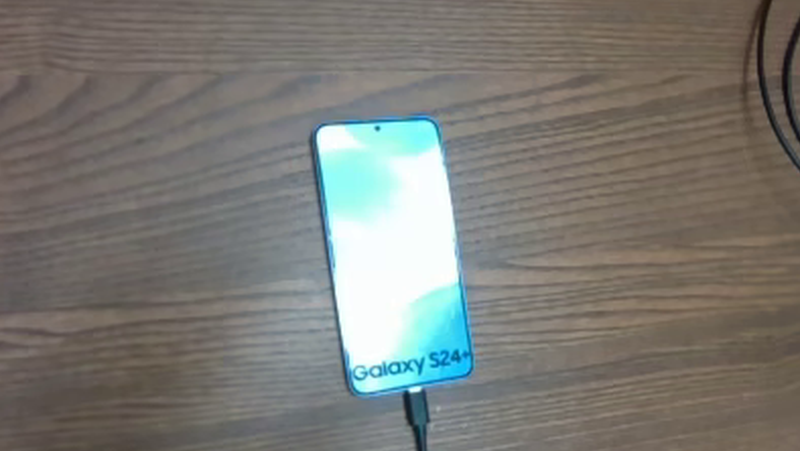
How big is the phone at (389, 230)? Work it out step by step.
Real span ≈ 15.6 cm
Endpoints: (374, 121), (412, 386)
Span in pixels = √((412 − 374)² + (386 − 121)²) = 268 px
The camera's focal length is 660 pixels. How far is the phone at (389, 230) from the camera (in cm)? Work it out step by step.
Depth = focal length × real span / span in pixels = 660 × 15.6 / 268 = 38.4 cm
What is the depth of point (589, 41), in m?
0.44
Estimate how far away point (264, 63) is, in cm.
37.4
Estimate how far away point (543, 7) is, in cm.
43.2
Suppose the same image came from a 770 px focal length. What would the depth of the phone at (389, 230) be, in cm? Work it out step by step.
Depth = focal length × real span / span in pixels = 770 × 15.6 / 268 = 44.8 cm
